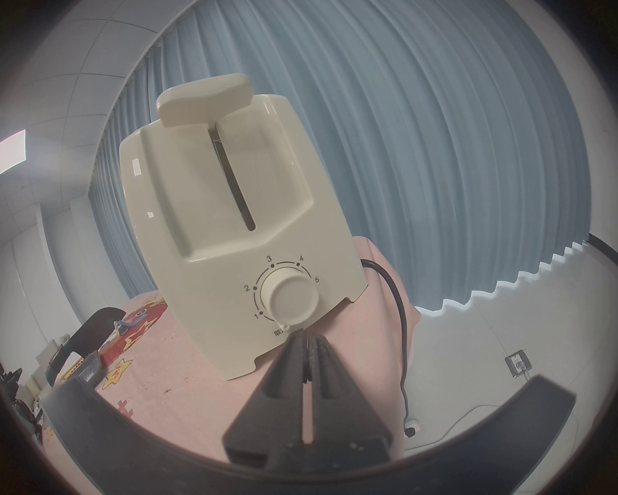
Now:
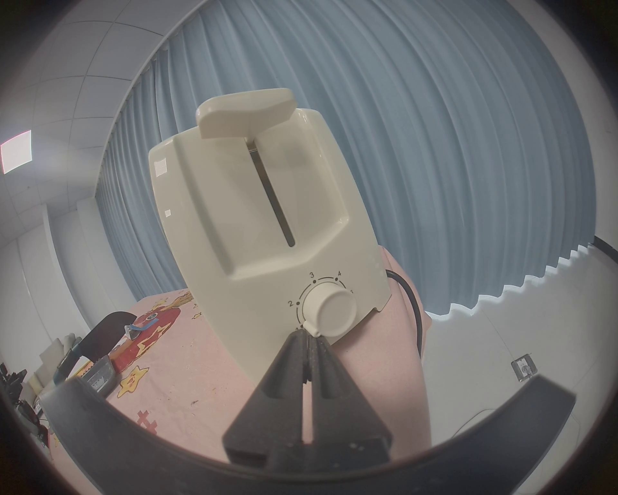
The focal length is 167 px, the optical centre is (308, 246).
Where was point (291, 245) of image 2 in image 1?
[250, 229]
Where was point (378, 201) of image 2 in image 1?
[368, 196]
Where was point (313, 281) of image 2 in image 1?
[271, 265]
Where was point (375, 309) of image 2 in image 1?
[347, 299]
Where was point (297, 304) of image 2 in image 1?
[254, 288]
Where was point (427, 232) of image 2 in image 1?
[418, 227]
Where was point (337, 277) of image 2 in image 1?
[299, 263]
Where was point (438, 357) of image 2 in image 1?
[431, 353]
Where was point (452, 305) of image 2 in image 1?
[445, 300]
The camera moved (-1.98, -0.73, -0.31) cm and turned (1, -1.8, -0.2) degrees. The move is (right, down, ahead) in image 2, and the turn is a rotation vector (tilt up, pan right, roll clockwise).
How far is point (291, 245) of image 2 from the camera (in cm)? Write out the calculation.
Same point in image 1: (250, 229)
Lens distortion: small
With the camera's turn undone = (250, 229) rotated by (-1, 1.8, 0.2) degrees = (256, 232)
Disparity in x = 256 - 291 = -35 px
Pixels from centre = 256 - 308 = -52 px
Depth = (focal length × move right - pixels from centre × move ahead) / disparity = (167 × (-1.98) - (-52) × (-0.31)) / (-35) = (-330.66 - 16.12) / (-35) = -346.78 / (-35) = 9.9 cm
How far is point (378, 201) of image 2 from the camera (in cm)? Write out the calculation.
Same point in image 1: (368, 196)
Lens distortion: small
With the camera's turn undone = (368, 196) rotated by (-1, 1.8, 0.2) degrees = (374, 199)
Disparity in x = 374 - 378 = -4 px, too small to triangulate
Depth ≈ 68.3 cm
